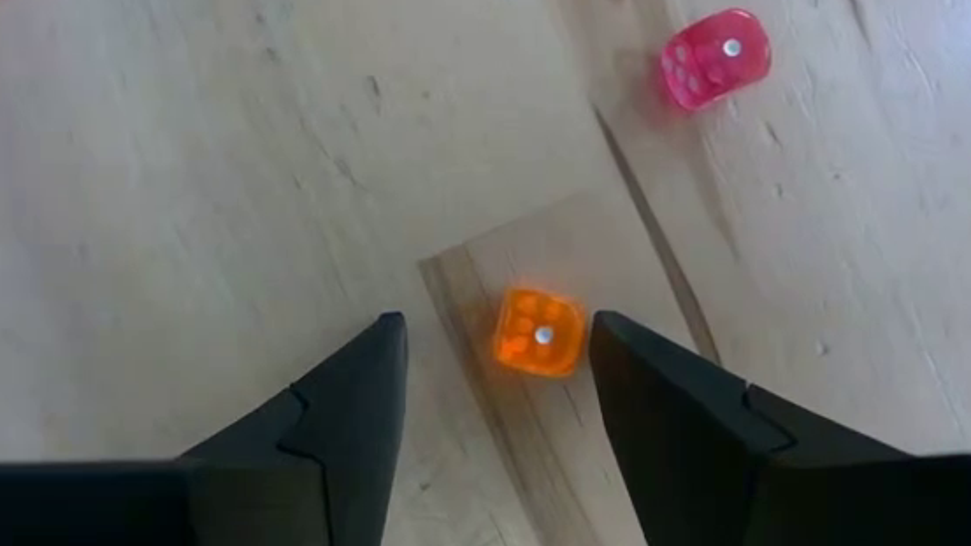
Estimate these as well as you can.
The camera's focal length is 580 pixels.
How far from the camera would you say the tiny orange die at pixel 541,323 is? about 4.2 in
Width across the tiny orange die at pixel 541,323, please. about 0.6 in
